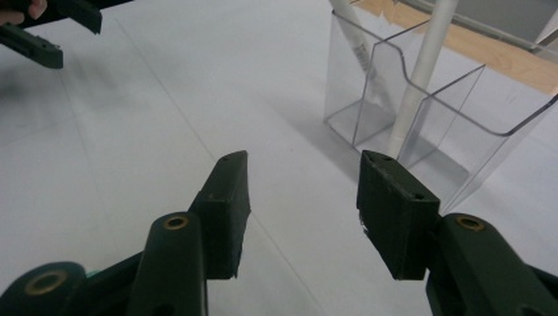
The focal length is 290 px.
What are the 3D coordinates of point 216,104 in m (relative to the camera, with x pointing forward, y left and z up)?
(0.292, 0.063, 0.054)

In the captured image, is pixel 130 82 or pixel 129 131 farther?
pixel 130 82

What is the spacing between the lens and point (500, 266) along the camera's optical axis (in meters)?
0.054

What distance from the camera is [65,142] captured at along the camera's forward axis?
0.878ft

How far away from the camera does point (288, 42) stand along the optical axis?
1.185ft

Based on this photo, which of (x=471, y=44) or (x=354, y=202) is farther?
(x=471, y=44)

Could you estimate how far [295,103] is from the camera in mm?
286

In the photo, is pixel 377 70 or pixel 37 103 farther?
pixel 37 103

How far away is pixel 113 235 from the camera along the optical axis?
0.206 metres

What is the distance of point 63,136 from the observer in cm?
27.4

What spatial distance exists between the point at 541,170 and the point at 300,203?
190mm

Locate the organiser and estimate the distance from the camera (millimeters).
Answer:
[427,107], 157 millimeters

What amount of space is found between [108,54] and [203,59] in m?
0.128

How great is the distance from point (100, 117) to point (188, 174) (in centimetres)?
12.9

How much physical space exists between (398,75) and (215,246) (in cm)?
14.4

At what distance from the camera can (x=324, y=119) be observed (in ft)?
0.875

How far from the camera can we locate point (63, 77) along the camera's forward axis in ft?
1.103

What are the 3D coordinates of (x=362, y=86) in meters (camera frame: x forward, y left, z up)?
(0.196, -0.058, 0.049)
